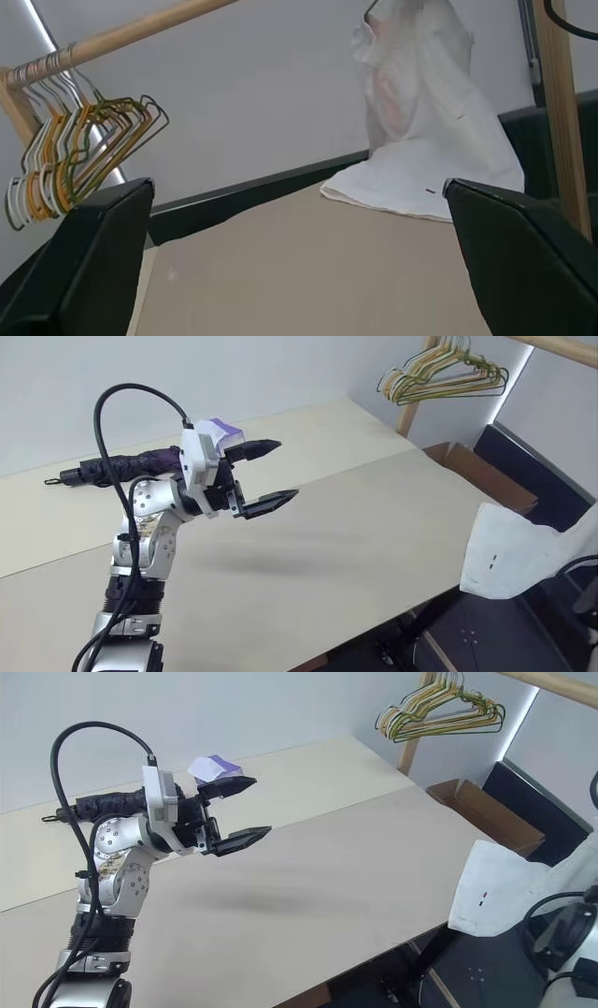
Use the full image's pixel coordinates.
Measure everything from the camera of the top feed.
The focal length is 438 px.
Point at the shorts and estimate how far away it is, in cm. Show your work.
Location: (420, 113)
Edges: (416, 216), (458, 18)
Size in pixels = √((458 − 416)² + (216 − 18)²) = 202 px
Real size ≈ 24.3 cm
Depth = focal length × real size ÷ size in pixels = 438 × 24.3 ÷ 202 = 52.7 cm
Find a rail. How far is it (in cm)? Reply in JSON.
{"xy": [214, 1], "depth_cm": 62.2}
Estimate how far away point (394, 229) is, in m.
0.48
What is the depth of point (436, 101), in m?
0.53
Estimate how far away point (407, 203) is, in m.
0.52
